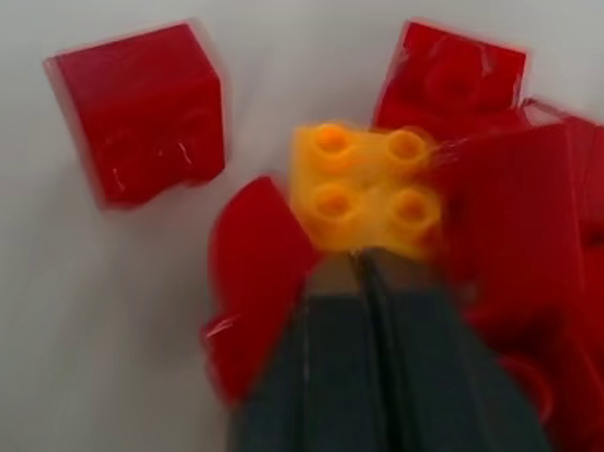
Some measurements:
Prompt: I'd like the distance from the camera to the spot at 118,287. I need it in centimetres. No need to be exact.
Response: The z-distance from the camera to the spot at 118,287 is 13 cm.

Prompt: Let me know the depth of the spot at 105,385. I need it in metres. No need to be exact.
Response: The distance between the lens and the spot at 105,385 is 0.12 m.

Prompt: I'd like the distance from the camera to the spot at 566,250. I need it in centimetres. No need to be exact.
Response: The spot at 566,250 lies at roughly 11 cm from the camera.

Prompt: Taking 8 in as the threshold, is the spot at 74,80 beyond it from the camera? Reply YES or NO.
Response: NO

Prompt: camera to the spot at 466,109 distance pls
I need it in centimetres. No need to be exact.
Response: Looking through the camera, the spot at 466,109 is about 14 cm away.

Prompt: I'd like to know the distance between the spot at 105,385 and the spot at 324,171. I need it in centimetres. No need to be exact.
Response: The straight-line distance between the spot at 105,385 and the spot at 324,171 is 6 cm.

